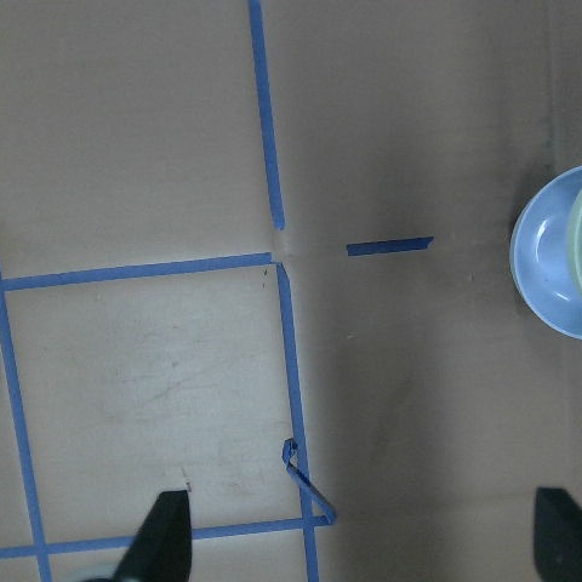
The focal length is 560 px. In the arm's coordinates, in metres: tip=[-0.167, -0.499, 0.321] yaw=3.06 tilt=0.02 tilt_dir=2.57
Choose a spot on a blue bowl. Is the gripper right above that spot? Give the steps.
Blue bowl: pixel (549, 291)
Spot straight below the gripper: (329, 317)
Gap right in the picture ~ 0.183 m
Gap up in the picture ~ 0.021 m
Picture right, in the arm's axes = (cos(yaw), sin(yaw)) = (cos(3.06), sin(3.06)) = (-0.997, 0.082)
Picture up, in the arm's axes = (-sin(yaw), cos(yaw)) = (-0.082, -0.997)
Move = gap right * picture right + gap up * picture up = 0.183 * (-0.997, 0.082) + 0.021 * (-0.082, -0.997) = (-0.184, -0.006) m
New position = tip + move = (-0.167, -0.499) + (-0.184, -0.006) = (-0.351, -0.505) m
Distance to move = sqrt((-0.184)**2 + (-0.006)**2) = 0.184 m
Lined up (within 0.02 m)? 0.184 >= 0.02, so no
